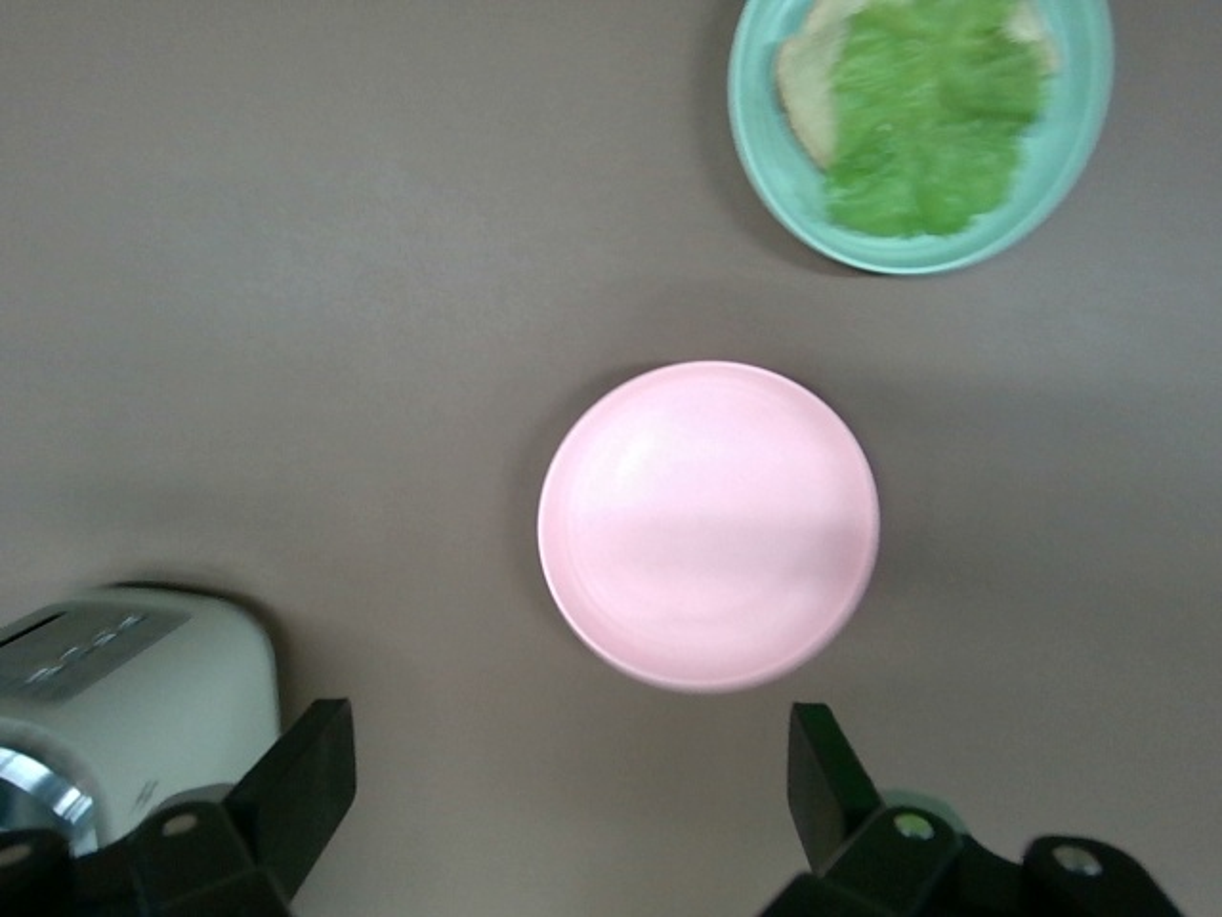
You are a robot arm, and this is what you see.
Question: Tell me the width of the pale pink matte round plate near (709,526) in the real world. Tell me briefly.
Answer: About 20.2 centimetres across.

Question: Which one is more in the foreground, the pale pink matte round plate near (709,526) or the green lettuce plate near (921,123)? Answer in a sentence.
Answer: That would be the green lettuce plate.

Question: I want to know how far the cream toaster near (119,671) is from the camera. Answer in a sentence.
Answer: It's roughly 36.4 centimetres from the lens.

